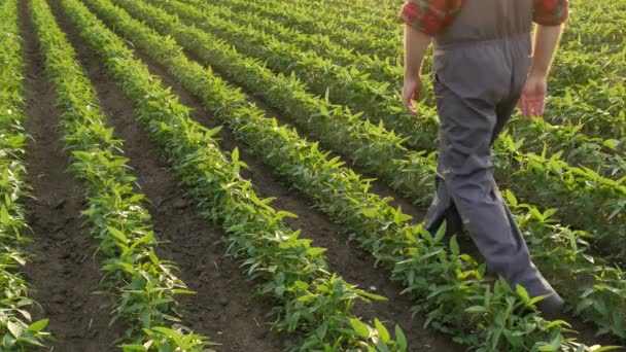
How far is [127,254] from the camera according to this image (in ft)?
11.0

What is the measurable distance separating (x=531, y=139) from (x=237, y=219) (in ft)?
9.22

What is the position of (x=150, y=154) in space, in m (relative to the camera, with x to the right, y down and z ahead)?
(-1.54, -0.20, 5.59)

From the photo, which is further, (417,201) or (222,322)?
(417,201)

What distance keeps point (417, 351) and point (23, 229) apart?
9.54ft

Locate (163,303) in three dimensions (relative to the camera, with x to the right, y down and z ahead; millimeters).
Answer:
(-818, 694, 3213)

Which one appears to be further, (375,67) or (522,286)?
(375,67)

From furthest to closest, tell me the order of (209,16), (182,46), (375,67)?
(209,16)
(182,46)
(375,67)

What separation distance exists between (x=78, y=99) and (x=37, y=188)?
165 centimetres

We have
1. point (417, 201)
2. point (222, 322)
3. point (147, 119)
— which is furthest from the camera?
point (147, 119)

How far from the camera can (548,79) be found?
7.04 meters

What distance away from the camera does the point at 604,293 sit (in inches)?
118

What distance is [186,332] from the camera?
10.4 feet

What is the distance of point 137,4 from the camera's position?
45.3 feet

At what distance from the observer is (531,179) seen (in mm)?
4141

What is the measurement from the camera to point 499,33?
2963 mm

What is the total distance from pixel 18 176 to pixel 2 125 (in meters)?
1.35

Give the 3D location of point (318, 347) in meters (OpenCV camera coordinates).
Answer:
(0.03, 0.82, 2.83)

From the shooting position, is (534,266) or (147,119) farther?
(147,119)

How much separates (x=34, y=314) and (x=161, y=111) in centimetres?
290

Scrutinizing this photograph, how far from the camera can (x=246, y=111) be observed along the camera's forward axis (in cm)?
577

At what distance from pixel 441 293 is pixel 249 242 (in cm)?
120

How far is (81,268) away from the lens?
12.7ft
